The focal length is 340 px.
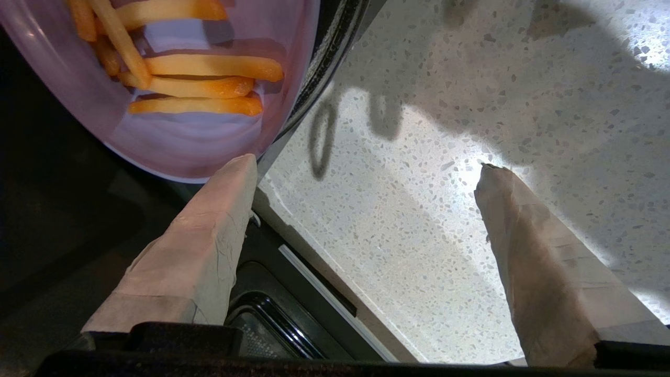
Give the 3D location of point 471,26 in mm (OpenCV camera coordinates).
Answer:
(61, -74, 151)

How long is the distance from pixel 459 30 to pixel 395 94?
45 mm

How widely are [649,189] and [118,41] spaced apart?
0.872ft

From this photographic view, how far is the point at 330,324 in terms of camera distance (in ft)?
0.940

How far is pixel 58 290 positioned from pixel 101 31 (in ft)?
0.499

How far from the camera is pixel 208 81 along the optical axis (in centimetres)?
16.8

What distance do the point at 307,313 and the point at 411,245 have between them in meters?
0.108

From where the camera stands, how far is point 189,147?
0.193 meters

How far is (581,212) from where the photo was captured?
173 millimetres

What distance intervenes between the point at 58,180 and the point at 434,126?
0.804ft

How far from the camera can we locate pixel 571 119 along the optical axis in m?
0.153

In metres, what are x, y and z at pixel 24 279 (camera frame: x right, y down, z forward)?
(-0.181, 0.052, 0.194)

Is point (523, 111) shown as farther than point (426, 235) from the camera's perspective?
No

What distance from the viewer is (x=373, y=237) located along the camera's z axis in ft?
0.827

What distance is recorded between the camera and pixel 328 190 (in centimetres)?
24.8

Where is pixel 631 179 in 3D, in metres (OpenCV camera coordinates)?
(0.138, -0.005, 0.155)

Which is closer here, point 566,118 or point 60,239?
point 566,118

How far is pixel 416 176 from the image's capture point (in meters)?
0.207

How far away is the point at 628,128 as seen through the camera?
0.145 meters

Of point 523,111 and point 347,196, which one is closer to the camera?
point 523,111
